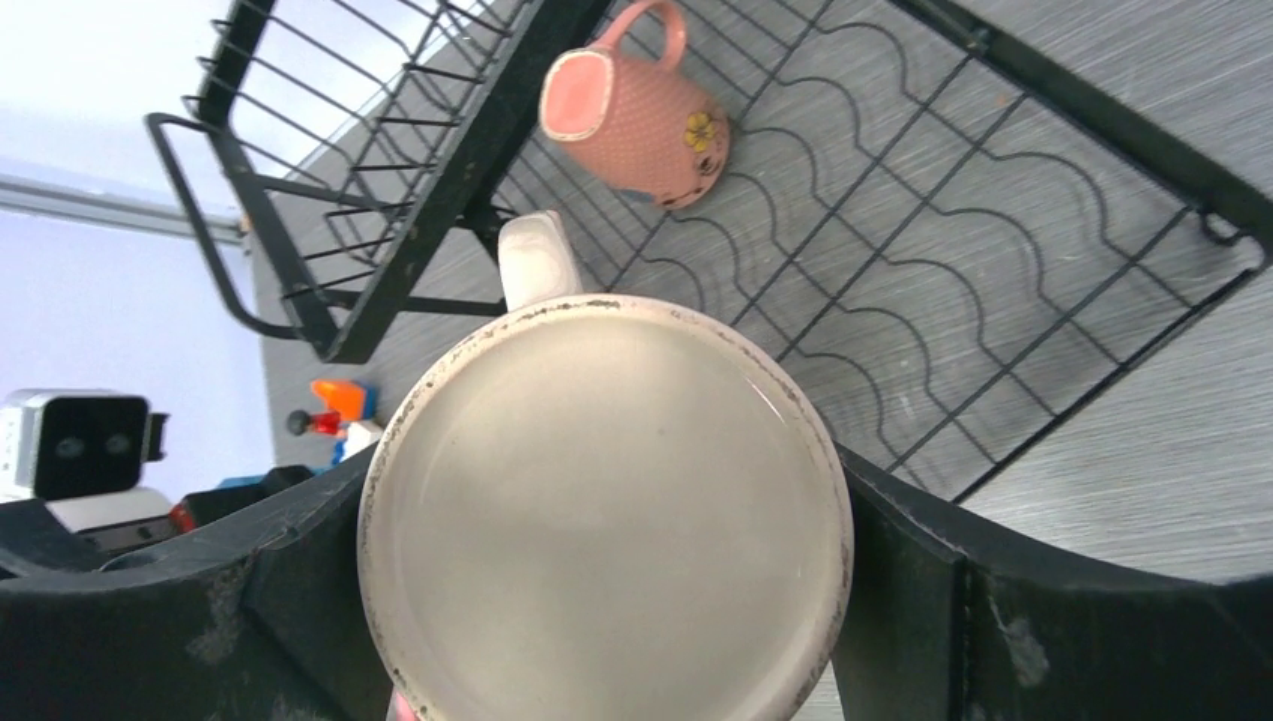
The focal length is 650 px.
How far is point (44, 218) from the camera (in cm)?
74.0
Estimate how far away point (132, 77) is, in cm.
61.5
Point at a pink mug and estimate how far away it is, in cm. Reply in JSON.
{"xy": [634, 120], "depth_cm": 35.1}
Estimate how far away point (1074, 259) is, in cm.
32.5
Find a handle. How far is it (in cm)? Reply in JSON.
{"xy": [677, 29], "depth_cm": 40.1}
